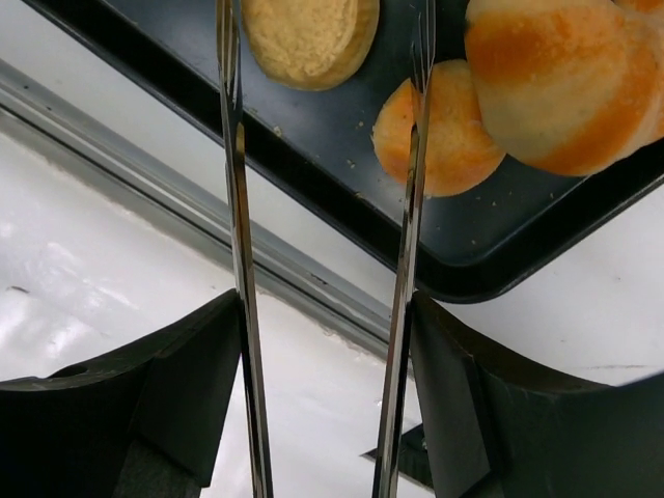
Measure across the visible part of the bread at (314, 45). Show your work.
Physical span: about 5.5 cm
Endpoints: (249, 45), (370, 45)
Span in pixels = 370 - 249 = 121 px
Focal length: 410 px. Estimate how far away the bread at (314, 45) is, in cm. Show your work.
Distance = focal length * physical span / span in pixels = 410 * 5.5 / 121 = 18.6 cm
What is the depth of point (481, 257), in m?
0.268
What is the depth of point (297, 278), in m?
0.304
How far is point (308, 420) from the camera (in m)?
0.391
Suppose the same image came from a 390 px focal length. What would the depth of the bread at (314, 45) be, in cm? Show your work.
Distance = focal length * physical span / span in pixels = 390 * 5.5 / 121 = 17.7 cm
